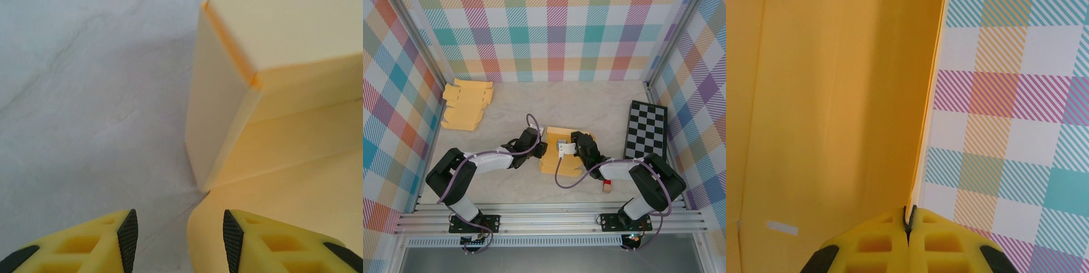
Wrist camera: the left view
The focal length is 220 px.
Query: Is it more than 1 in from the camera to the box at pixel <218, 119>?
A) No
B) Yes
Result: B
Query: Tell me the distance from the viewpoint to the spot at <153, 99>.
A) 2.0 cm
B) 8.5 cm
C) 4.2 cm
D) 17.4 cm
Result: D
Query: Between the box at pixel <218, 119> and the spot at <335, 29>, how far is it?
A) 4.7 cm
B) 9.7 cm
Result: A
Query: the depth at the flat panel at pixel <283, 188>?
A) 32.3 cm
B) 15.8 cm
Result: B
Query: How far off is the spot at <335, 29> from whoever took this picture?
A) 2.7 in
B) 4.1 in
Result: A
